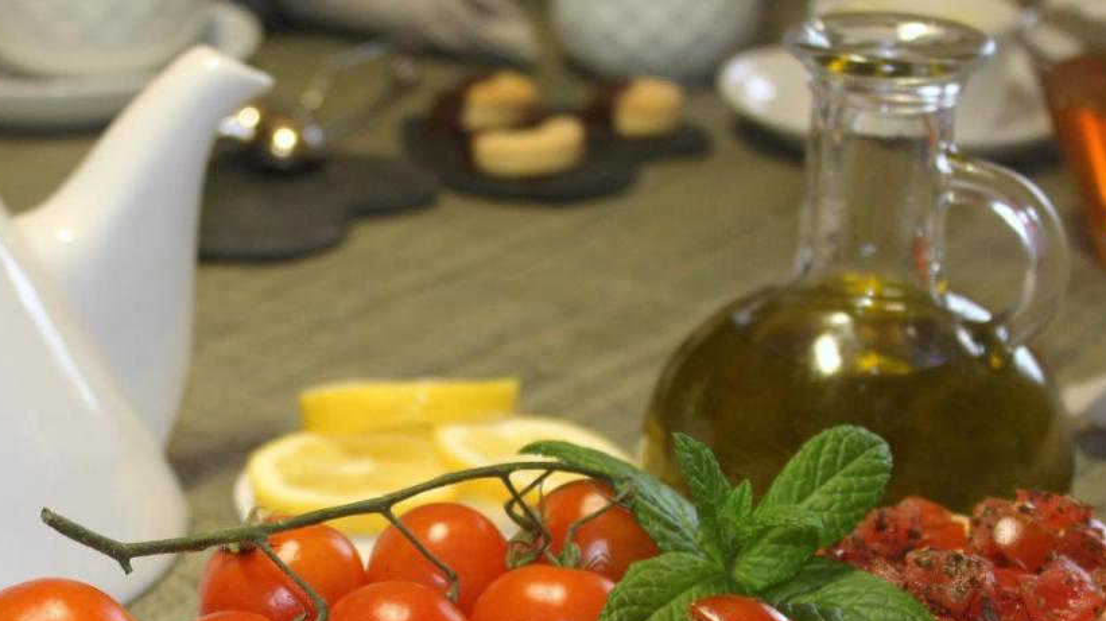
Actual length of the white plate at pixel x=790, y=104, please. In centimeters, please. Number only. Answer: 12.9
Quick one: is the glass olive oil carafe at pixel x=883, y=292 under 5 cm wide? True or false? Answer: false
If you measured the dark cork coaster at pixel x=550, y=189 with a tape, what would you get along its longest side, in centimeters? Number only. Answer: 11.3
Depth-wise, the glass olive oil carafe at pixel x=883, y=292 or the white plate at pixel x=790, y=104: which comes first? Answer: glass olive oil carafe
